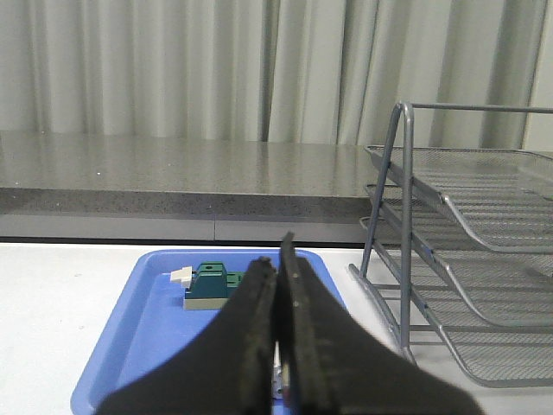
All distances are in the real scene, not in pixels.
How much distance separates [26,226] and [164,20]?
0.78 metres

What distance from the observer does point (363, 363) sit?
2.75 inches

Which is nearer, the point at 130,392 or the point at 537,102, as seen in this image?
the point at 130,392

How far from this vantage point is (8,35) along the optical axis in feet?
3.93

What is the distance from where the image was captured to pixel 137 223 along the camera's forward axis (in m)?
0.72

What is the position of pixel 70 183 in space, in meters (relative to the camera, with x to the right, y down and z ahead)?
(-0.352, -0.008, 0.725)

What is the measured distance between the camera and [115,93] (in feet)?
4.23

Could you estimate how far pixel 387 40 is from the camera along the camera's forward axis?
1311mm

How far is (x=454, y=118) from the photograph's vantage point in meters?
1.44

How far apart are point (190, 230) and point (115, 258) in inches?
5.03

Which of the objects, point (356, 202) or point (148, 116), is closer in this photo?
point (356, 202)

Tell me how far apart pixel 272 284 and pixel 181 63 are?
1282 millimetres

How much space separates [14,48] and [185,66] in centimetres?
47.6

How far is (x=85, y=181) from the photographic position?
0.75 m

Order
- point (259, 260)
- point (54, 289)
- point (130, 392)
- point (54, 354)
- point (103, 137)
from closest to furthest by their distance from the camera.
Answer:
point (130, 392) → point (259, 260) → point (54, 354) → point (54, 289) → point (103, 137)

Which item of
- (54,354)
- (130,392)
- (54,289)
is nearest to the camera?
(130,392)

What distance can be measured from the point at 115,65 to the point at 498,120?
1227 mm

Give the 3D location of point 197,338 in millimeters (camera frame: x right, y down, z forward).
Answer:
(-15, 28, 79)

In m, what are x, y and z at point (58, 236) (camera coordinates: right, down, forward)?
(-0.368, 0.081, 0.718)

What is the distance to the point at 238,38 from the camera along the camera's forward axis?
1.28 m

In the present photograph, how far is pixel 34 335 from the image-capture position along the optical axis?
1.543ft

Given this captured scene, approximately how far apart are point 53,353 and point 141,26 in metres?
1.04

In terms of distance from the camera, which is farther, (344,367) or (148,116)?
(148,116)
